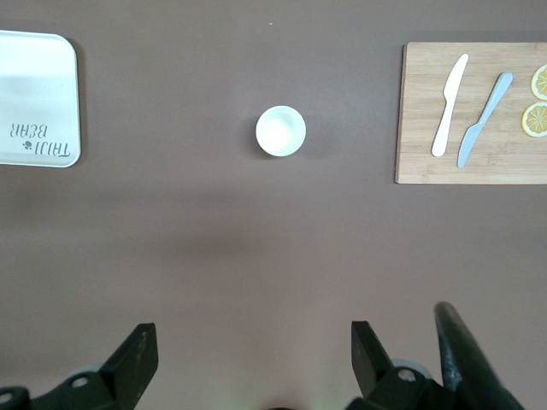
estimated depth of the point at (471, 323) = 0.66 metres
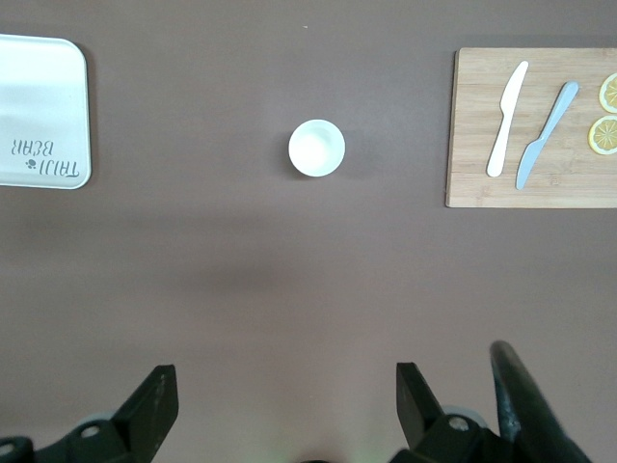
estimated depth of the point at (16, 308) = 0.63 metres
